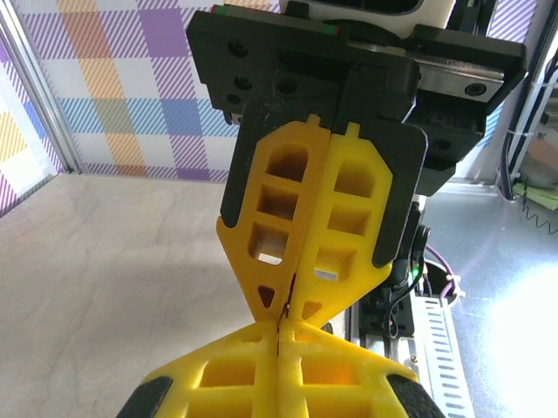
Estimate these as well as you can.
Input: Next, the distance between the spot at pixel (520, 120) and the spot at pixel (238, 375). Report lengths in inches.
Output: 28.9
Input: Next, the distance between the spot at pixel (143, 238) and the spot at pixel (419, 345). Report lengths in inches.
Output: 19.0
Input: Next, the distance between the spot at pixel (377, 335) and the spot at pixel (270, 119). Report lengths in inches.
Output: 16.5
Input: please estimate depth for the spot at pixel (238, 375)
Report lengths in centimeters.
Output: 7.3
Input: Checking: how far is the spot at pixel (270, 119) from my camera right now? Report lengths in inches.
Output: 3.8
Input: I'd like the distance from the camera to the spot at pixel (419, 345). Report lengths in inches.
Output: 17.0
